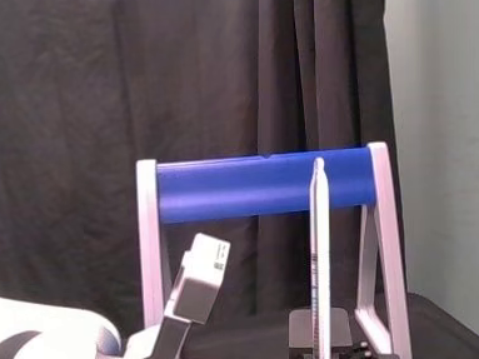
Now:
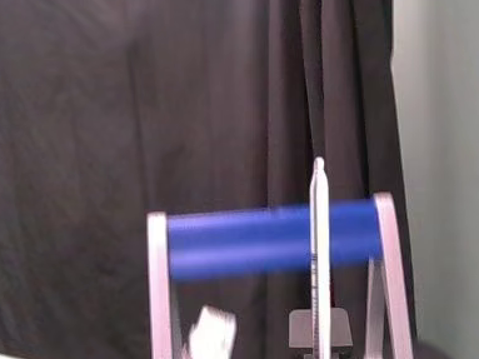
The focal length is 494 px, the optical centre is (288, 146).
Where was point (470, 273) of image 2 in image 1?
[460, 233]
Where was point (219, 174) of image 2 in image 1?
[208, 135]
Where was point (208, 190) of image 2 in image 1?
[197, 152]
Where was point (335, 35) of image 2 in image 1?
out of view
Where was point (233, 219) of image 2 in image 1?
[224, 163]
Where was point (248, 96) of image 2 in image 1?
[237, 56]
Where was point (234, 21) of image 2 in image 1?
out of view
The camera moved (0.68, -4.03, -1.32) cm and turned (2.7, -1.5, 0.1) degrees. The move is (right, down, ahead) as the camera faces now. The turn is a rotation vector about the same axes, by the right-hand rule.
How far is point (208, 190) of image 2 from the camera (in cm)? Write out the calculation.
Match in image 1: (197, 152)
Lens distortion: small
With the camera's turn undone = (197, 152) rotated by (-2.7, 1.5, -0.1) degrees = (210, 175)
Parallax in y = 175 - 190 = -15 px
Pixels from centre = 175 - 146 = 29 px
Depth = (focal length * move down - pixels from centre * move ahead) / parallax = (494 * (-4.03) - 29 * (-1.32)) / (-15) = (-1990.82 - (-38.28)) / (-15) = -1952.54 / (-15) = 130.2 cm
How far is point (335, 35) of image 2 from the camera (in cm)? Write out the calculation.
Match in image 1: out of view, so can't triangulate
Depth by eye: about 93.9 cm
